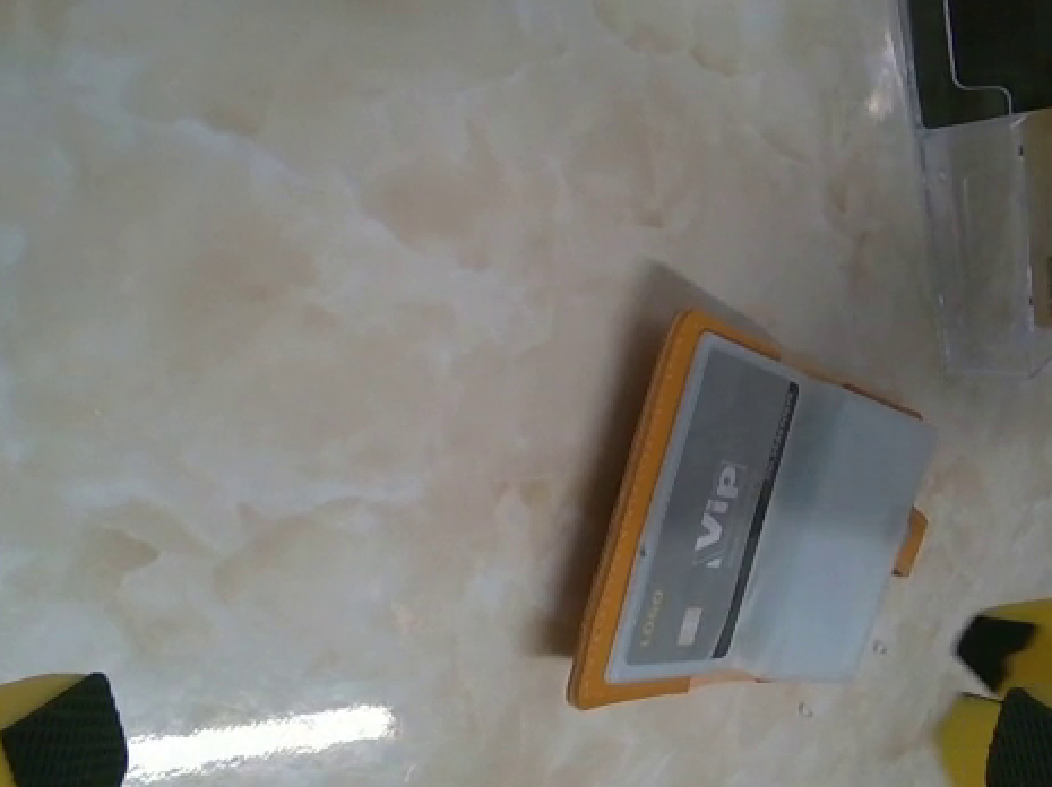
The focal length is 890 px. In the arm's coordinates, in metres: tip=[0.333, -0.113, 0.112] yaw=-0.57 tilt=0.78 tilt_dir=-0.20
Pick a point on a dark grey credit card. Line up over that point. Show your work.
Dark grey credit card: pixel (695, 561)
Where the gripper would land: (197, 506)
Gap right in the image ≈ 0.128 m
Gap up in the image ≈ -0.039 m
Image right, in the arm's axes = (cos(yaw), sin(yaw)) = (cos(-0.57), sin(-0.57)) = (0.842, -0.540)
Image up, in the arm's axes = (-sin(yaw), cos(yaw)) = (0.540, 0.842)
Move = gap right × image right + gap up × image up = 0.128 × (0.842, -0.540) + (-0.039) × (0.540, 0.842) = (0.087, -0.102) m
New position = tip + move = (0.333, -0.113) + (0.087, -0.102) = (0.420, -0.215) m
Distance to move = √(0.087² + (-0.102)²) = 0.134 m
Lined up to begin with (within 0.02 m)? 0.134 ≥ 0.02, so no
